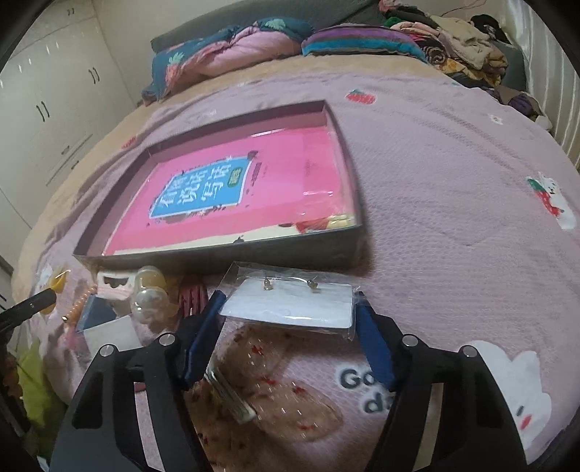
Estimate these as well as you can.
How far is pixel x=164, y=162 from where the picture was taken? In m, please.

0.324 m.

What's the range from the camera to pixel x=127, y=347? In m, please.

0.121 m.

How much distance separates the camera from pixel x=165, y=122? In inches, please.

19.1 in.

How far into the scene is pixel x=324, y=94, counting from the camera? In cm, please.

36.6 cm.

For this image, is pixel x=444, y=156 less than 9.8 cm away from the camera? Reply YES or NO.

NO.

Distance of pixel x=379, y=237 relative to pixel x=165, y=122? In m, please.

0.609 m.

